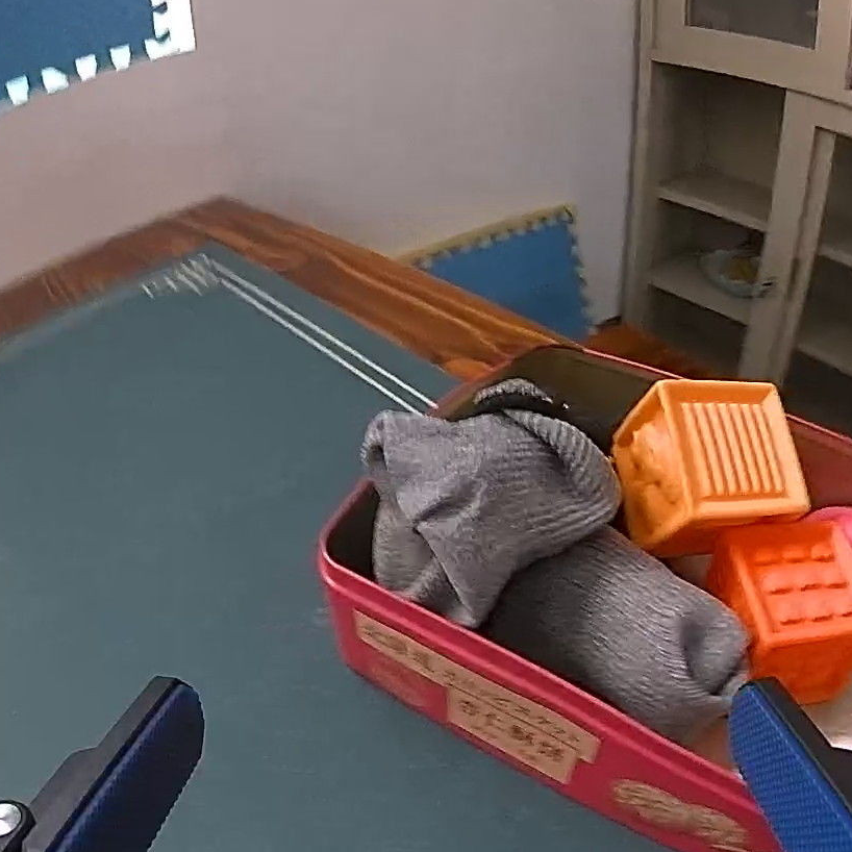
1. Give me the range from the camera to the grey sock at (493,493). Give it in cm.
19 cm
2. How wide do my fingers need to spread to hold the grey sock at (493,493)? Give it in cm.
8 cm
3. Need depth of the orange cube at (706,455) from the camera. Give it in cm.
21 cm
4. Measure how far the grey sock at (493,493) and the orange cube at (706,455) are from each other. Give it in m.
0.08 m
